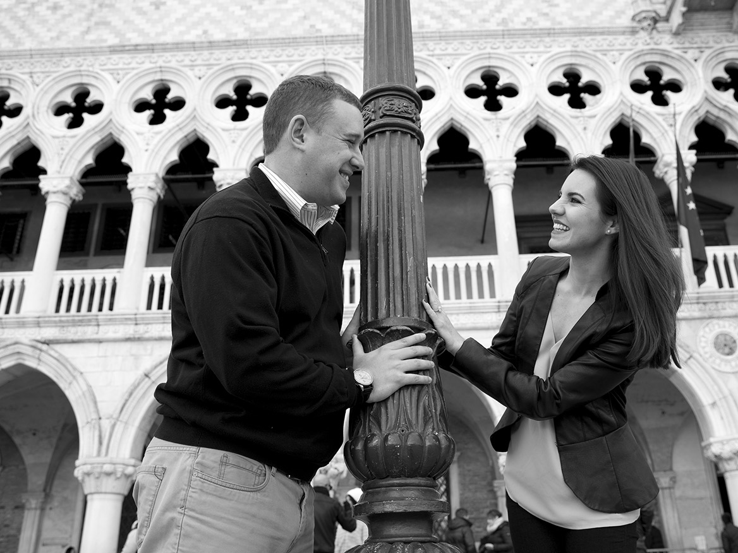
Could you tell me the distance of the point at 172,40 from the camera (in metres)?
12.4

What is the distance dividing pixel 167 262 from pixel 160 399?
12.0 metres

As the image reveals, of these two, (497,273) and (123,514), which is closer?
(497,273)

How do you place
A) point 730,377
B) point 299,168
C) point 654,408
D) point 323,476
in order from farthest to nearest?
point 654,408 → point 730,377 → point 323,476 → point 299,168

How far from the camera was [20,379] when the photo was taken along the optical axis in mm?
11754

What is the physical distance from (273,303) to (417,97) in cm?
121

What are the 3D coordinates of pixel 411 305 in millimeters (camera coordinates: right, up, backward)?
(130, -88, -2138)

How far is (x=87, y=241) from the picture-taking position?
45.4 feet

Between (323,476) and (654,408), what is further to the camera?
(654,408)

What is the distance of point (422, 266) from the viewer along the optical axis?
2220 mm

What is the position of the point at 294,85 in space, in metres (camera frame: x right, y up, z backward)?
(-0.22, 0.57, -2.09)

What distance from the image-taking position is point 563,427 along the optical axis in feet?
6.60

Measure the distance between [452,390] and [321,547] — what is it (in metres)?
6.37

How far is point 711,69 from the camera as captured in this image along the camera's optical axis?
11.4 m

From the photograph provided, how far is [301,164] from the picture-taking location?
2.04 metres

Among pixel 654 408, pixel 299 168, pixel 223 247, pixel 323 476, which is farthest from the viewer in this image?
pixel 654 408

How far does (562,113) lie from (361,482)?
34.1ft

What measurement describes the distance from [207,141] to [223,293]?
1066cm

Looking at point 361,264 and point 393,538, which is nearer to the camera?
point 393,538

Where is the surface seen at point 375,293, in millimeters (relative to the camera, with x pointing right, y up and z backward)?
(22, -54, -2174)

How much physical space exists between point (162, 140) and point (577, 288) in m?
10.4

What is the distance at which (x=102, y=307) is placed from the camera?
1170cm

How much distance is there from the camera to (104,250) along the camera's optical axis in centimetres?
1379
